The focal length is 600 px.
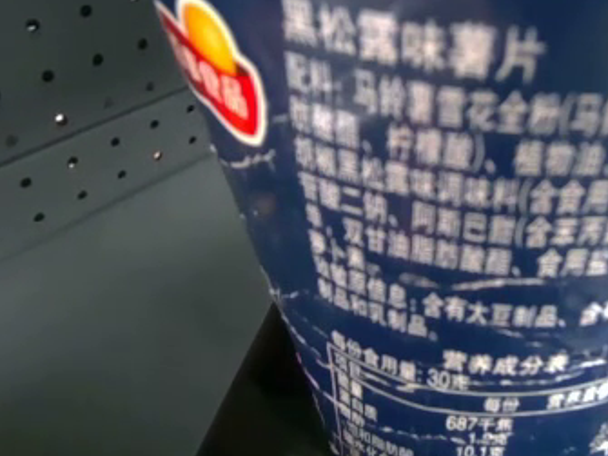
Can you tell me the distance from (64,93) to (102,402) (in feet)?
0.465

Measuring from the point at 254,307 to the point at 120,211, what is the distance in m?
0.097

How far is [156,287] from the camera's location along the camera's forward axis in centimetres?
31.5

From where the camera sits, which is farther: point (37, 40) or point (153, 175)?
point (153, 175)

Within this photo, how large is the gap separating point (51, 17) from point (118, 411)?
0.556ft

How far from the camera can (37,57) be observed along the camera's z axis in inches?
10.88

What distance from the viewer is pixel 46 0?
26.6 centimetres

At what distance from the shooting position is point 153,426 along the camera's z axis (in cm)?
26.4

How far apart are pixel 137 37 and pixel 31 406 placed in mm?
177

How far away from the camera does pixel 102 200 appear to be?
0.346 meters

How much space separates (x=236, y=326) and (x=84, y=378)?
0.071 metres

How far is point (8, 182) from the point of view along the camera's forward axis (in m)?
0.298

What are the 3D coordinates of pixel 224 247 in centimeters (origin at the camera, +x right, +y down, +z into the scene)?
(-4.2, 1.1, 33.9)

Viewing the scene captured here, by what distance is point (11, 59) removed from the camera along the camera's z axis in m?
0.268

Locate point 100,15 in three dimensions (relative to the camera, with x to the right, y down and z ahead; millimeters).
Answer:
(-90, -96, 288)

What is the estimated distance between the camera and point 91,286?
31.1cm

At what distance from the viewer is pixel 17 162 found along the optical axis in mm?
296

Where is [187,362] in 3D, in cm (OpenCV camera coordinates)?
(-5.3, 6.3, 28.8)

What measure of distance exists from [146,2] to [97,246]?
4.90 inches

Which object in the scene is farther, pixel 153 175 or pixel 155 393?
pixel 153 175
